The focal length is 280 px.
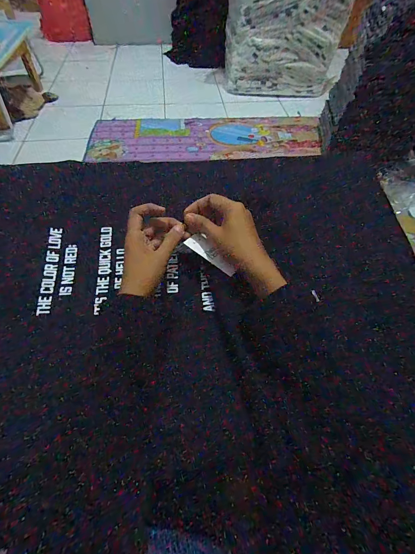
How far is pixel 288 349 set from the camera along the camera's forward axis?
13.92 inches

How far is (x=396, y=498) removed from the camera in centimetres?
26.6

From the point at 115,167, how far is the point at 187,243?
0.191 meters

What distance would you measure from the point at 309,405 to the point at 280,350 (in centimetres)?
6.7

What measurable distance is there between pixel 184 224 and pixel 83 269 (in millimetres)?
159

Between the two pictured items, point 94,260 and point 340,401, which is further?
point 94,260

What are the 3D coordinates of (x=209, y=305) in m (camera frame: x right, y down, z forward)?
(0.001, 0.038, 0.388)

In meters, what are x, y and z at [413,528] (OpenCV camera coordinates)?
(0.174, 0.212, 0.253)

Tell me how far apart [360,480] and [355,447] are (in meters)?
0.027

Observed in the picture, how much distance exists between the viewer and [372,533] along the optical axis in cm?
26.7

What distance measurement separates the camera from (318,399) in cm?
32.9

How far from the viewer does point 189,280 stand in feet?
1.309

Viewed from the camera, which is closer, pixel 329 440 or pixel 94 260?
pixel 329 440

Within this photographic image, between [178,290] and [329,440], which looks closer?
[329,440]

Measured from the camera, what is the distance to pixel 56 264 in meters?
0.397

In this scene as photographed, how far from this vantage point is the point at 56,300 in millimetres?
375

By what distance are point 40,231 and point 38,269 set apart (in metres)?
0.058

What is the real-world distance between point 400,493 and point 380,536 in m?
0.041

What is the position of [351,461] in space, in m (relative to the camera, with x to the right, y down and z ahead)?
(0.144, 0.185, 0.295)

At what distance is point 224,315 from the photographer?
0.384 meters

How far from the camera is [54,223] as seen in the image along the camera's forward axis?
0.413m
